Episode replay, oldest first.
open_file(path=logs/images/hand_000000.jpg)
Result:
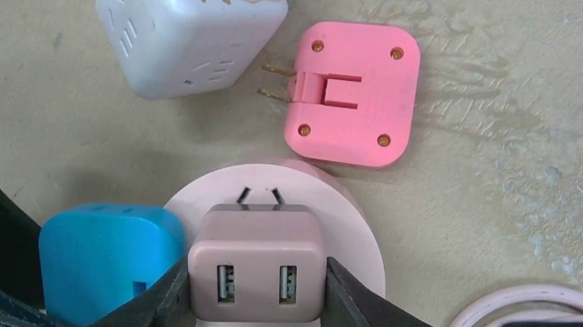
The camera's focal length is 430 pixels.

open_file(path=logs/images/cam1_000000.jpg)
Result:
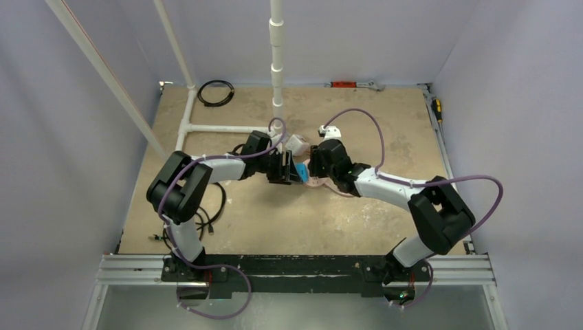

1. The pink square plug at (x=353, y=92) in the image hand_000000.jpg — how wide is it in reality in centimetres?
Just about 5.7 cm.
